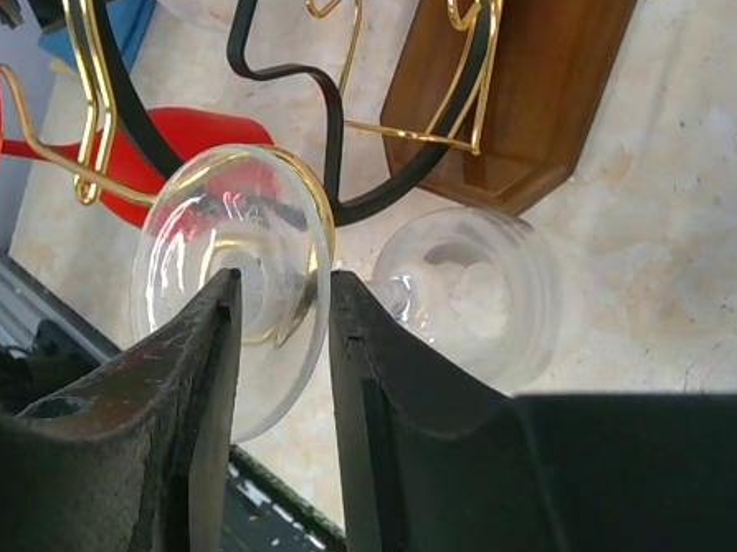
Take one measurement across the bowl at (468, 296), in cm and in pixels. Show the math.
Real span ≈ 12.0 cm
Opposite edges: (399, 228), (557, 339)
Apparent span = √((557 - 399)² + (339 - 228)²) = 193 px
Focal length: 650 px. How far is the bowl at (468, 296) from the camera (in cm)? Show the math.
Distance from the camera = focal length · real span / apparent span = 650 · 12.0 / 193 = 40.4 cm
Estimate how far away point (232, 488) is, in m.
0.50
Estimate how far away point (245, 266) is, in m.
0.16
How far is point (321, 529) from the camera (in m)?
0.44
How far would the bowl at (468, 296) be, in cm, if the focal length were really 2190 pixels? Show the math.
Distance from the camera = focal length · real span / apparent span = 2190 · 12.0 / 193 = 136.2 cm
